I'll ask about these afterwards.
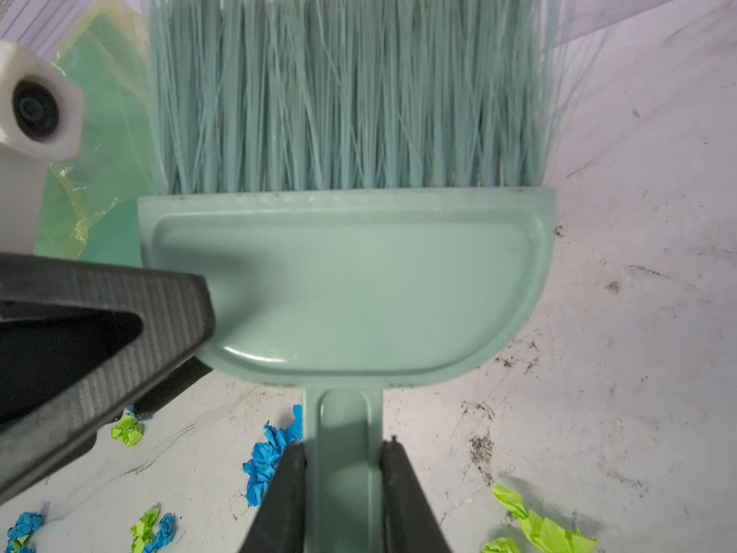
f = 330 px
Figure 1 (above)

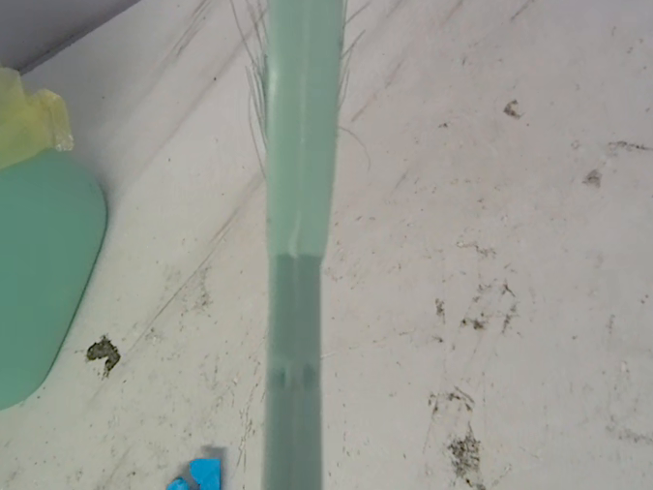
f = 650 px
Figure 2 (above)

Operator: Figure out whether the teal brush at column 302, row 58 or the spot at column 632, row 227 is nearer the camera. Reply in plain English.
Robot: Depth-wise, of the spot at column 632, row 227 and the teal brush at column 302, row 58, the nearer is the teal brush at column 302, row 58.
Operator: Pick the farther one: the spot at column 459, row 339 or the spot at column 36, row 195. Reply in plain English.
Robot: Between the spot at column 36, row 195 and the spot at column 459, row 339, the one that lies farther from the camera is the spot at column 36, row 195.
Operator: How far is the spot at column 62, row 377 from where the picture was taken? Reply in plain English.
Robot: Looking through the camera, the spot at column 62, row 377 is about 45.8 cm away.
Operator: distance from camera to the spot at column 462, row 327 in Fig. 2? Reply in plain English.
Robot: Measured from the camera, the spot at column 462, row 327 in Fig. 2 is 33.7 cm away.
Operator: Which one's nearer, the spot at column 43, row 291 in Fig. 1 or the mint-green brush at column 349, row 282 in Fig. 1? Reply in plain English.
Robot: Of the spot at column 43, row 291 in Fig. 1 and the mint-green brush at column 349, row 282 in Fig. 1, nearest the camera position is the spot at column 43, row 291 in Fig. 1.
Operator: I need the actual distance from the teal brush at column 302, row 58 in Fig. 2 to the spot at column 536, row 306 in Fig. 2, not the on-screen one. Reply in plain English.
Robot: Going straight from the teal brush at column 302, row 58 in Fig. 2 to the spot at column 536, row 306 in Fig. 2 covers 26.6 cm.
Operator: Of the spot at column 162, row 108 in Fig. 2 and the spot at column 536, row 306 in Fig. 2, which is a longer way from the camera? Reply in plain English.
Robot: Between the spot at column 162, row 108 in Fig. 2 and the spot at column 536, row 306 in Fig. 2, the greater distance from the camera belongs to the spot at column 162, row 108 in Fig. 2.
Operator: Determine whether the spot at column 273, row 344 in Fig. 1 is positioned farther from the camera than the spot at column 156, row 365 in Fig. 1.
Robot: Yes.
